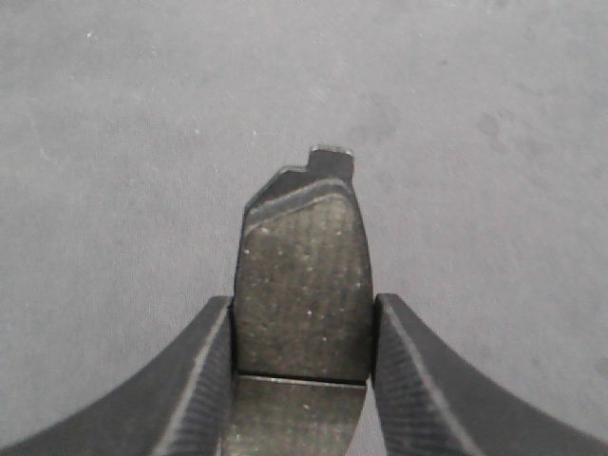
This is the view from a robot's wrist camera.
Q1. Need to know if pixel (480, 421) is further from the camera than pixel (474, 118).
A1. no

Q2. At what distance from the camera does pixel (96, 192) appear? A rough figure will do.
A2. Measured from the camera, pixel (96, 192) is 42 cm away.

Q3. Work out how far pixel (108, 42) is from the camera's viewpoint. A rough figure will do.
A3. From where the picture was taken, pixel (108, 42) is about 50 cm away.

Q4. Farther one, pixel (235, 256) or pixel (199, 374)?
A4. Of pixel (235, 256) and pixel (199, 374), the one sitting further away is pixel (235, 256).

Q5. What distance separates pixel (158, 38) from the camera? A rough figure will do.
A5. In camera coordinates, pixel (158, 38) has a depth of 50 cm.

